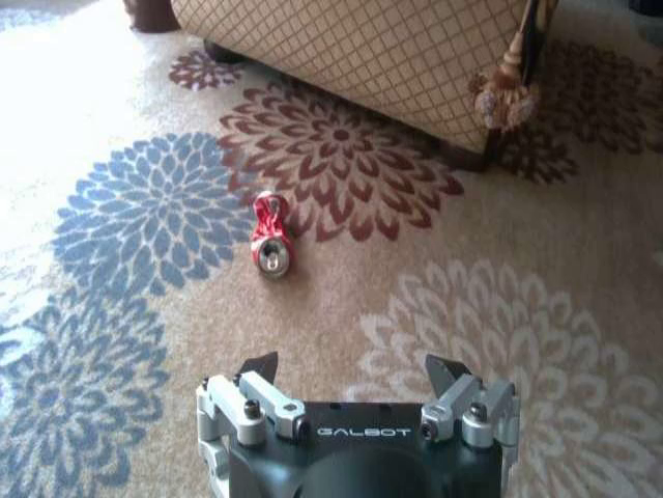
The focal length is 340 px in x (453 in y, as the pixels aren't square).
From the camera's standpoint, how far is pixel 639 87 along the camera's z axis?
1.000 metres

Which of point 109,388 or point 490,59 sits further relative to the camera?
point 490,59

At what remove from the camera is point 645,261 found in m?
0.599

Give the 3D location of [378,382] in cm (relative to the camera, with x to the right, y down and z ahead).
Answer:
(5.8, 12.9, 45.3)

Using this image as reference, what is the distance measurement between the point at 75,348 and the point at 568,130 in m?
1.075

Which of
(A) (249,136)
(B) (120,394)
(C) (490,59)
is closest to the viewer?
(B) (120,394)

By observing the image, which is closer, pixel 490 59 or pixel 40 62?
pixel 490 59

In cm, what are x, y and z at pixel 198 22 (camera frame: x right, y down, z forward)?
(-35.1, -44.4, 85.1)

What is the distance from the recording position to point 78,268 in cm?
53.6

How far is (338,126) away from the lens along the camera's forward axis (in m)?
0.786

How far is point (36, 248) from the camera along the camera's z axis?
21.91 inches

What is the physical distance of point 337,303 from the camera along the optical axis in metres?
0.518

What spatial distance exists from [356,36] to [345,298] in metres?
0.402

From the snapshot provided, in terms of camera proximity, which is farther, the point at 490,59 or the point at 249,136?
the point at 249,136

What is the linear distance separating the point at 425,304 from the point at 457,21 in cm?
37.2

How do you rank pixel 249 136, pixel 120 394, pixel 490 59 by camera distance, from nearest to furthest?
pixel 120 394 < pixel 490 59 < pixel 249 136

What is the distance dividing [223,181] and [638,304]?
746 millimetres

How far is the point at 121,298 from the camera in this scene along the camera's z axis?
50.9 cm

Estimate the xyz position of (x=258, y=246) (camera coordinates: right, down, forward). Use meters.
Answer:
(-0.120, -0.010, 0.523)

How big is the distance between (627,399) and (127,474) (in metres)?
0.639

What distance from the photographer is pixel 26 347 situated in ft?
1.515

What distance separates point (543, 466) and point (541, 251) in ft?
0.985

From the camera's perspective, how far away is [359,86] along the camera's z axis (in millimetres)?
706
